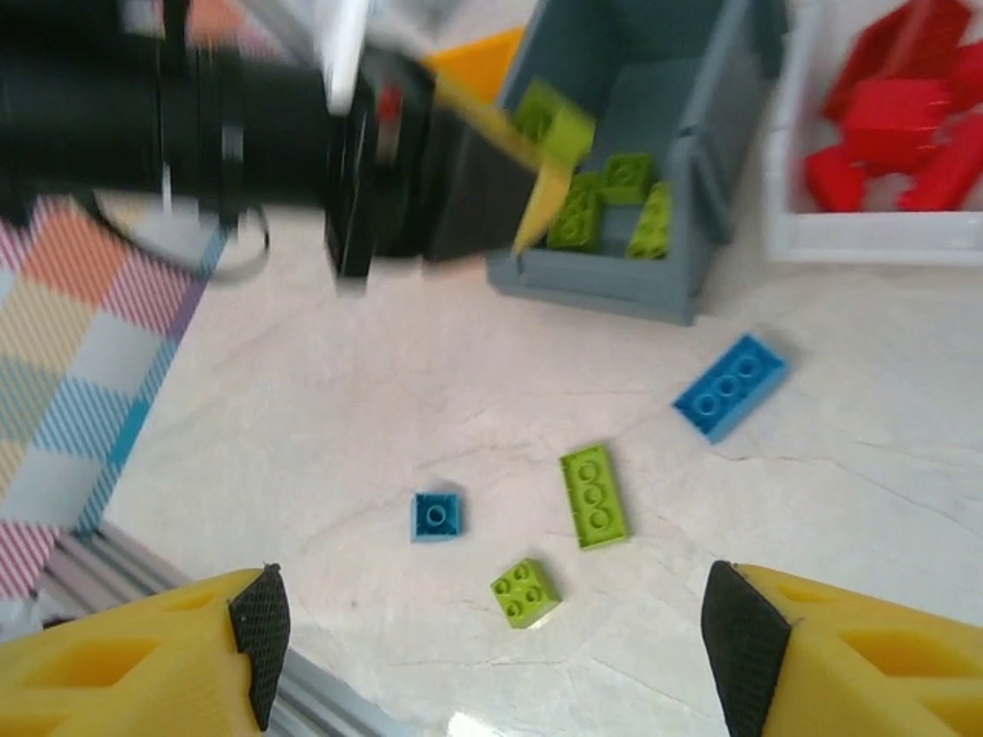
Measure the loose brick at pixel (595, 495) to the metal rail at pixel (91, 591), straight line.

Taking depth into account, the loose brick and the metal rail are 58.6 cm apart.

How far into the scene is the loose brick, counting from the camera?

The camera is separated from the loose brick by 39.2 cm.

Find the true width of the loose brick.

The loose brick measures 3.4 cm across.

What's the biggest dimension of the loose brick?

A ruler laid along the loose brick would read about 6.2 cm.

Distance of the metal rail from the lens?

The metal rail lies at roughly 65.1 cm from the camera.

